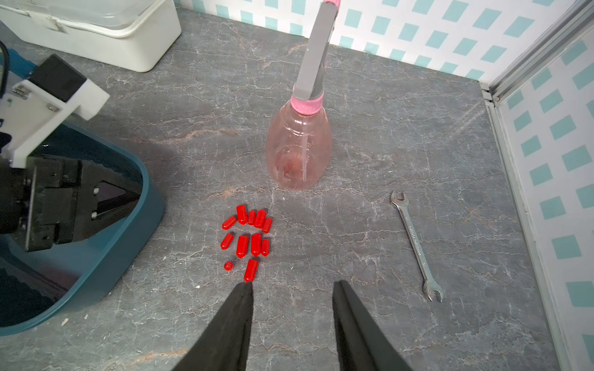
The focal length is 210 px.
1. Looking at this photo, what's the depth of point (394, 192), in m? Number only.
0.316
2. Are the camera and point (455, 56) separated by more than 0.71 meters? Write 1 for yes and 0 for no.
0
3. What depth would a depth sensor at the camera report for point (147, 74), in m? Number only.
0.376
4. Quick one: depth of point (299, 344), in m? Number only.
0.223
